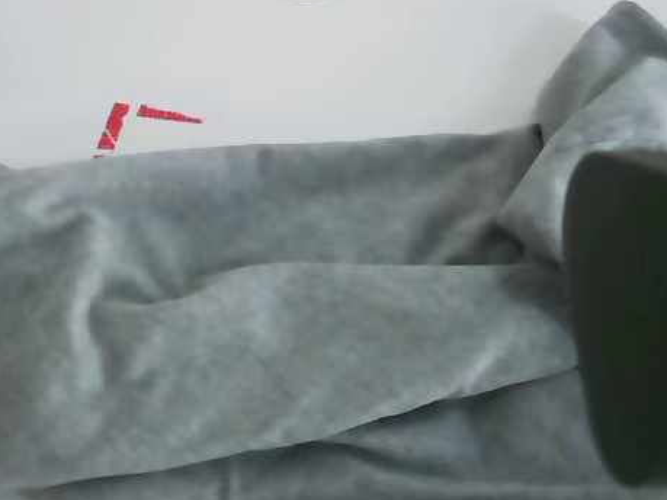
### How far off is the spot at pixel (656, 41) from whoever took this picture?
Estimated at 18.2 in.

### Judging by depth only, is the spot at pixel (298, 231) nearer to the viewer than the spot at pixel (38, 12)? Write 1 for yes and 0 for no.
1

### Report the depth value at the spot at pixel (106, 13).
That's 19.2 in.

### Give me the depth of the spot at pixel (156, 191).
It's roughly 15.0 in from the lens.

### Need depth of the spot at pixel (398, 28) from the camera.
The depth is 19.5 in.

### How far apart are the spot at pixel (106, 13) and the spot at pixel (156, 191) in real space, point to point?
Straight line: 6.7 in.

